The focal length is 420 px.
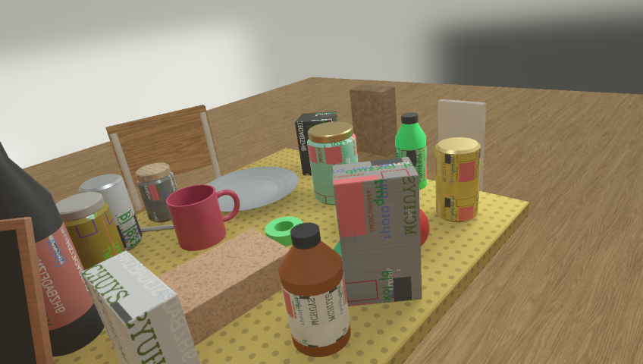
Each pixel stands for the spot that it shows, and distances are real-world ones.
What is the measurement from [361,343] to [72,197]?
0.470 metres

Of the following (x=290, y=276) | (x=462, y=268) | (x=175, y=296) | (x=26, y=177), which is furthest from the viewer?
(x=462, y=268)

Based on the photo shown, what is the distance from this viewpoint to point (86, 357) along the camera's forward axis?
491mm

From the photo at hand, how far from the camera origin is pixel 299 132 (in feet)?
2.833

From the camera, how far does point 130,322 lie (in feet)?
0.854

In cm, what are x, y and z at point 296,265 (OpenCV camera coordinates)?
(-2.5, 8.3, 41.7)

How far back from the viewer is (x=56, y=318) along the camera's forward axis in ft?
1.574

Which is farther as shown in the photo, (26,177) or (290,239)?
(290,239)

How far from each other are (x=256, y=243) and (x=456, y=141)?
341 millimetres

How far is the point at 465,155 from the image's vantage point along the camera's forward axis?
608 millimetres

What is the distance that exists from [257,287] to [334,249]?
0.144m

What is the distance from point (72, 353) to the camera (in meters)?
0.500

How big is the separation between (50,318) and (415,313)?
422 millimetres

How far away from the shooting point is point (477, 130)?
7.928 ft

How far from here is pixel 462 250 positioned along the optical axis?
0.592 metres

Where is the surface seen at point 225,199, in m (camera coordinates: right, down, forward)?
(-0.192, 0.036, 0.833)

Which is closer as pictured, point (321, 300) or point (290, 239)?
point (321, 300)
